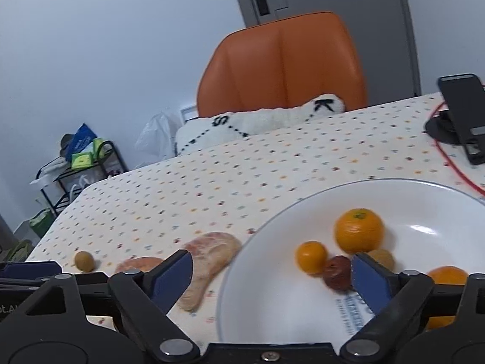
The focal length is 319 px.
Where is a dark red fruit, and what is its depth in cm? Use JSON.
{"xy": [338, 272], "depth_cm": 21.2}
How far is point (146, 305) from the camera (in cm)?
7.1
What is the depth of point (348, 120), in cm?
47.9
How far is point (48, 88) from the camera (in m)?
1.63
